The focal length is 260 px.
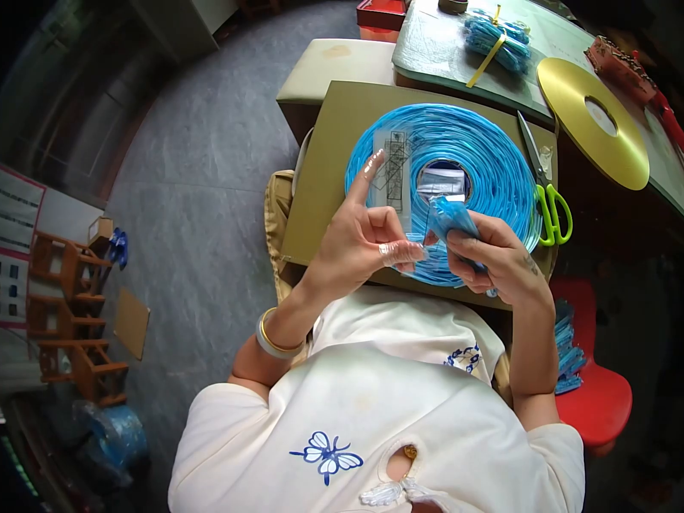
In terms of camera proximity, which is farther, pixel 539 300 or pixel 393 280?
pixel 393 280

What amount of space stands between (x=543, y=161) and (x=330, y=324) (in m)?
0.472

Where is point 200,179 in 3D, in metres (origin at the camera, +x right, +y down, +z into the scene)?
(-0.743, -0.402, 1.183)

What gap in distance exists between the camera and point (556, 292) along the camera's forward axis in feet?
2.658

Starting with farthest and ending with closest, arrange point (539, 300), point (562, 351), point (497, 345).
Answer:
point (562, 351)
point (497, 345)
point (539, 300)

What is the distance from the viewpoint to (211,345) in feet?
3.247

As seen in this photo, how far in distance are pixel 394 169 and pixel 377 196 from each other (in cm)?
4.8

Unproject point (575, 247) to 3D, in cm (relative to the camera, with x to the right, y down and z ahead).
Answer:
(97.5, -4.6, 77.4)

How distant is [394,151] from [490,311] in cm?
29.6

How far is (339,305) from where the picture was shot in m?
0.389

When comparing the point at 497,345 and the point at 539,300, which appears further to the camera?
the point at 497,345

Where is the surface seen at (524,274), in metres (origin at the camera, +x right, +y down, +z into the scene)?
(0.151, 0.014, 0.179)

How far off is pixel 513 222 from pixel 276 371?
386 mm

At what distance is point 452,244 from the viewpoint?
21.3 cm

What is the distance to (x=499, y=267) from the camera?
0.189 metres

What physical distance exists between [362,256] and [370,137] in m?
0.238

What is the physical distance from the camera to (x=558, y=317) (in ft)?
1.594

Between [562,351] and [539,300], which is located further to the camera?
[562,351]

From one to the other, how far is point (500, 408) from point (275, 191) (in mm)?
447

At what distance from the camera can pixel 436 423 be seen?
0.165 meters

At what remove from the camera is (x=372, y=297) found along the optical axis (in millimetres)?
392

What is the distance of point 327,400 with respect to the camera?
7.80 inches

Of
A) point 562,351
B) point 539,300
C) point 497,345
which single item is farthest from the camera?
point 562,351
